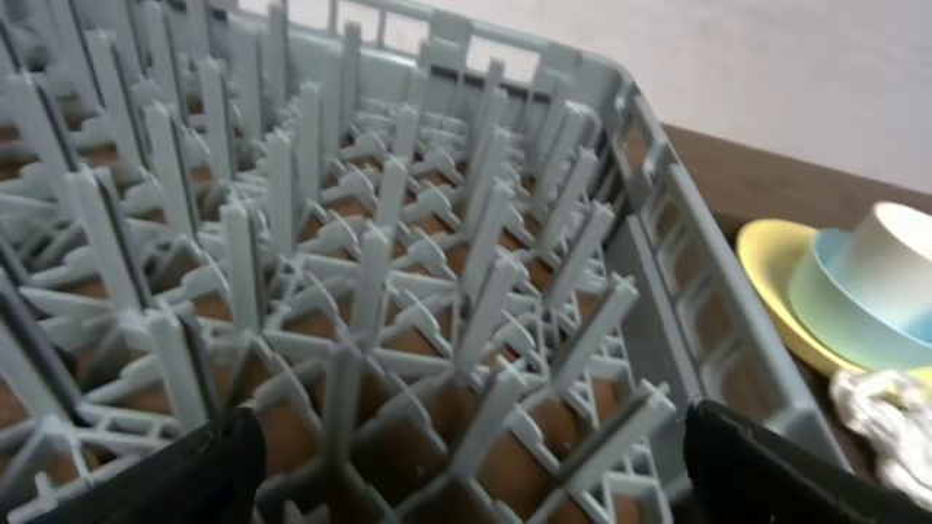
the light blue bowl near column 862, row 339 horizontal offset from tool tip:
26.6 cm to the right
measured depth of the small white cup:
30.9 cm
the yellow plate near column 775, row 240 camera distance:
41.0 cm
the yellow plate side-to-side offset relative to the gripper:
26.7 cm to the right
fingers to the light blue bowl forward along the approach axis:
19.1 cm
the small white cup lateral position vs fingertips:
27.2 cm to the right
